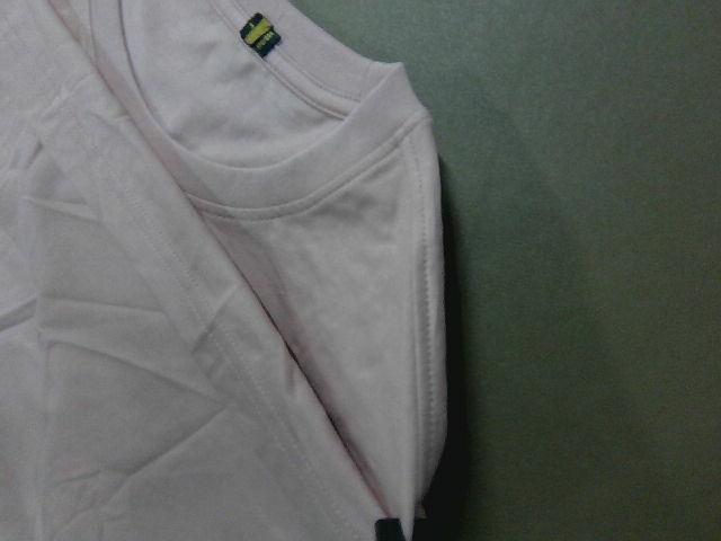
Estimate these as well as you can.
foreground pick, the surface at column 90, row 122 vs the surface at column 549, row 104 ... surface at column 549, row 104
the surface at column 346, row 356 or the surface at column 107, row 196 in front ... surface at column 346, row 356
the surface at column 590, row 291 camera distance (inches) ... 6.9
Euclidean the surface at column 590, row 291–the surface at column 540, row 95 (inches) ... 2.8
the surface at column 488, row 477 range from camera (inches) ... 7.2
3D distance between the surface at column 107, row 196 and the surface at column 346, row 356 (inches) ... 5.0
